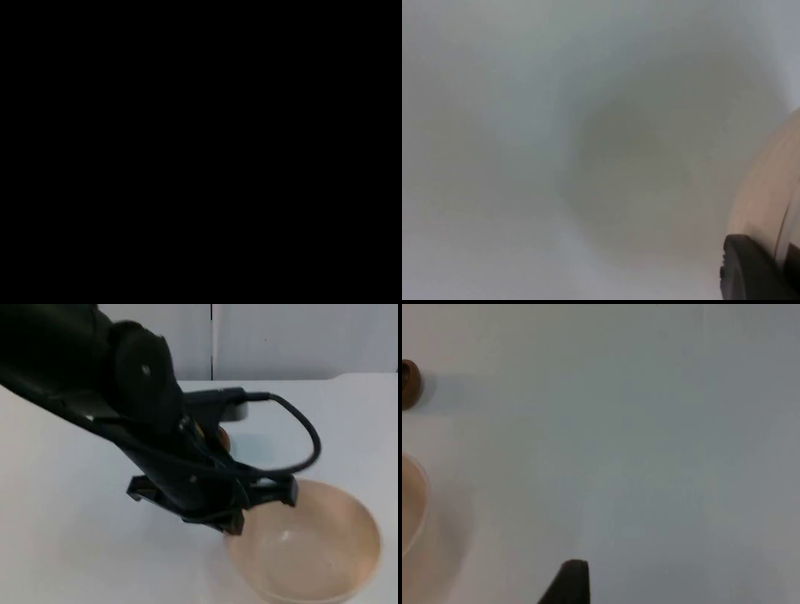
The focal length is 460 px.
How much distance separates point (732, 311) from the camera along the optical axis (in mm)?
691

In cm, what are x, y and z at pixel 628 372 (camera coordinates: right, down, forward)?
(3.6, -10.8, 60.8)

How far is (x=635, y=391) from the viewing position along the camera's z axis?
583 mm

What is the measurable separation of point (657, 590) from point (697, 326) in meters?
0.415

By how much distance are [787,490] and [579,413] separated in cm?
25.1

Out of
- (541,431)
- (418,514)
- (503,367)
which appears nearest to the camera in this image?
(418,514)

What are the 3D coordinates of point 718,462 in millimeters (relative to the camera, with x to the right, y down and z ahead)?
(129, 9, 501)

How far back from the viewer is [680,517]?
45.5 cm

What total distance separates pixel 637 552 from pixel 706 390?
249mm

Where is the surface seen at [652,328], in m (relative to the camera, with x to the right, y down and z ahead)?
(0.075, -0.182, 0.671)

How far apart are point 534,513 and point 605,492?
2.99 inches

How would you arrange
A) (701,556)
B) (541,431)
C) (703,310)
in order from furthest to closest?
(703,310) → (541,431) → (701,556)

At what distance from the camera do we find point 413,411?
1.872 ft

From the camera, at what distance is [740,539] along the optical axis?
1.433 feet

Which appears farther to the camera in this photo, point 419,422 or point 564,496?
point 419,422

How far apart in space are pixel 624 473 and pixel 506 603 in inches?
7.12

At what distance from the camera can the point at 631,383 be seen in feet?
1.945

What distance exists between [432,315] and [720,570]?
564 mm

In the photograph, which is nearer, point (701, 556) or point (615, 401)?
point (701, 556)

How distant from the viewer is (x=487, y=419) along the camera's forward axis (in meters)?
0.558

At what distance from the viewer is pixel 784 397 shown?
0.565 m

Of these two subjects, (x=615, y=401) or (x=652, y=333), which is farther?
(x=652, y=333)

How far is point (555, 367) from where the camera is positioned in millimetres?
619
